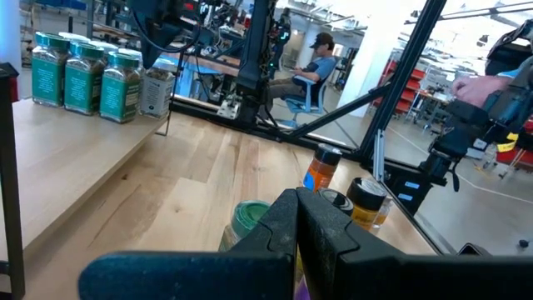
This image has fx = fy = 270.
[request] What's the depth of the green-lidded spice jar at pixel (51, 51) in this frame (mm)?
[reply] 397 millimetres from the camera.
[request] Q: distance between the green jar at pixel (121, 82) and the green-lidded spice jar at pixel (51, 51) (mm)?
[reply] That's roughly 105 millimetres.
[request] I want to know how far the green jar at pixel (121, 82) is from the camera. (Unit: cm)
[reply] Its depth is about 41.6 centimetres.
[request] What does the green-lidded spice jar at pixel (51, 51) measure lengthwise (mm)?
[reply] My estimate is 108 millimetres.
